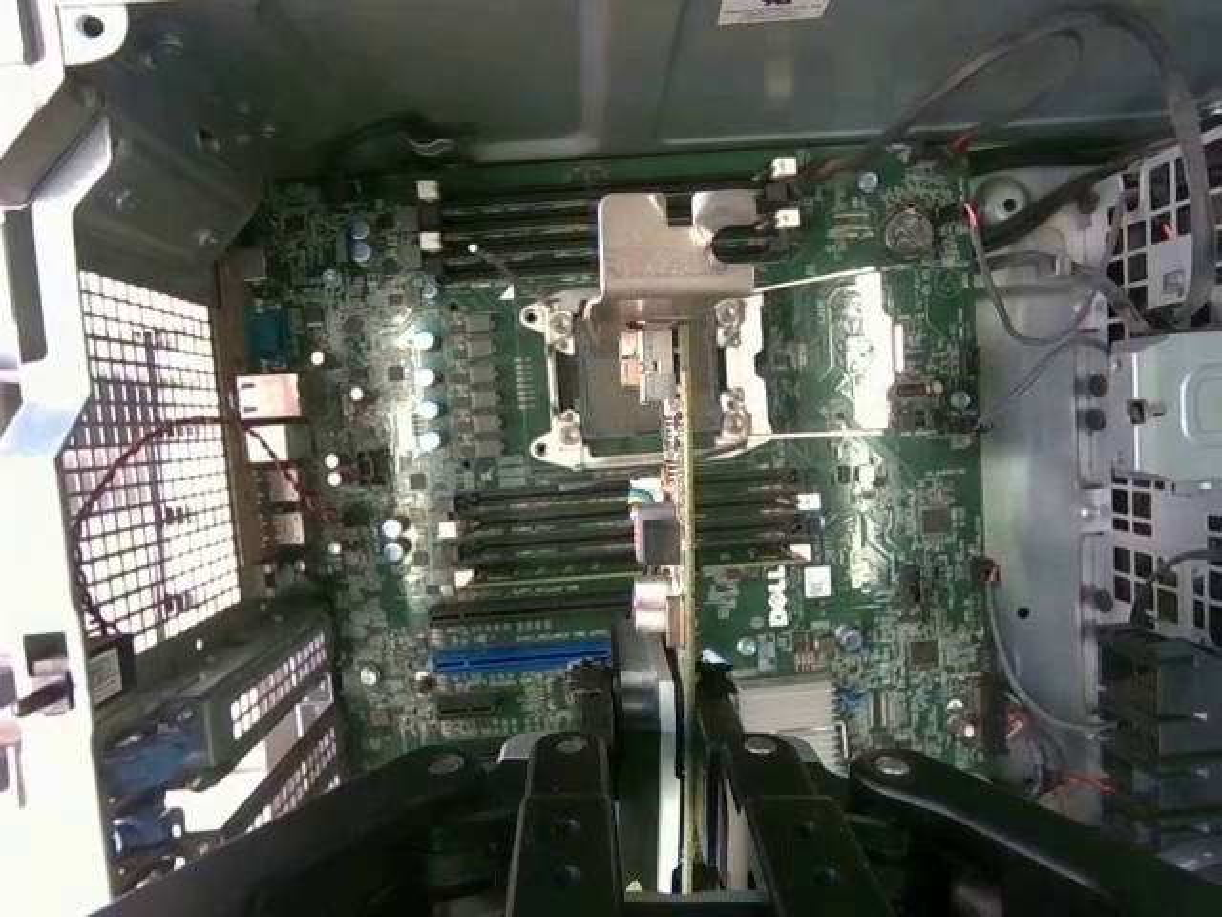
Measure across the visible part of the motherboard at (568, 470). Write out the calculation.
True size ≈ 30.2 cm
Edges: (261, 482), (979, 454)
Size in pixels = √((979 − 261)² + (482 − 454)²) = 719 px
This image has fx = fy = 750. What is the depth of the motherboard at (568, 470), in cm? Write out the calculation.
Distance = focal length × true size ÷ size in pixels = 750 × 30.2 ÷ 719 = 31.5 cm
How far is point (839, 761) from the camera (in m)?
0.328
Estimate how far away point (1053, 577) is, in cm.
34.5
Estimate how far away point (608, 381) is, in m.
0.316
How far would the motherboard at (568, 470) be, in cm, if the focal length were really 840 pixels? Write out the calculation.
Distance = focal length × true size ÷ size in pixels = 840 × 30.2 ÷ 719 = 35.3 cm
